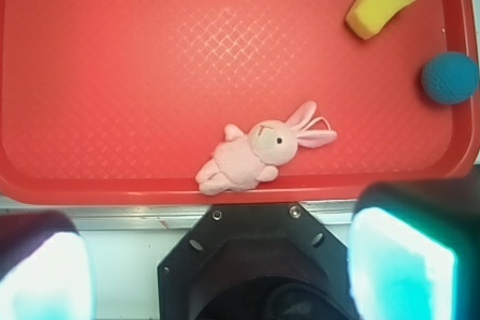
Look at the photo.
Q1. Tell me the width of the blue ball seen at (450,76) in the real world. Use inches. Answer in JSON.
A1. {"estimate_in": 1.5}

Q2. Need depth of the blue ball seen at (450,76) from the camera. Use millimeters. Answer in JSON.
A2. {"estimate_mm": 253}

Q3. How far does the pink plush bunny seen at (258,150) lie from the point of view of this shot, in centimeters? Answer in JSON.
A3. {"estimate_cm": 24.9}

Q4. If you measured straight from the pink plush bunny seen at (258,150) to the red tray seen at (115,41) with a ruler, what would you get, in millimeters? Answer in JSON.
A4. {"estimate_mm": 143}

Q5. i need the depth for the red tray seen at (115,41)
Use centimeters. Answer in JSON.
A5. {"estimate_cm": 28.3}

